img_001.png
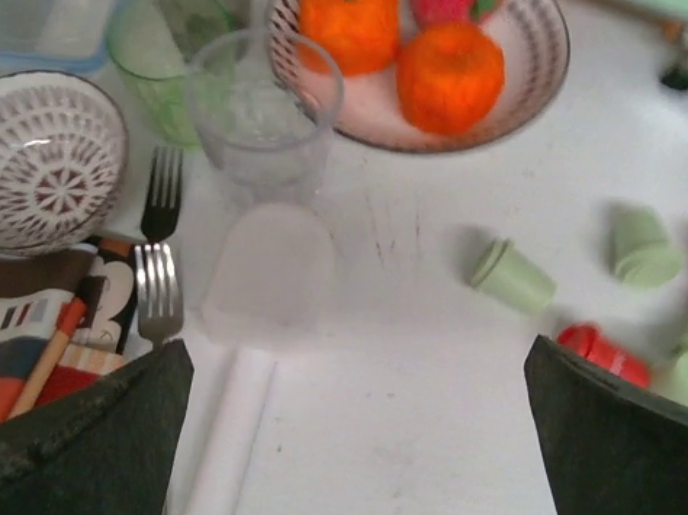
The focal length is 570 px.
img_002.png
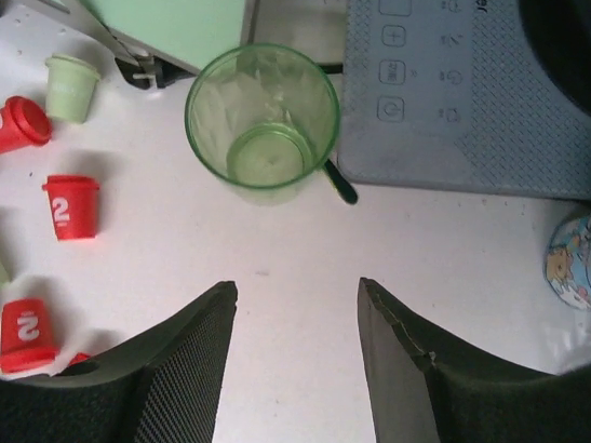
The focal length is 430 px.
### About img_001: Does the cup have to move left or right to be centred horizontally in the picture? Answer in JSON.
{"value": "left"}

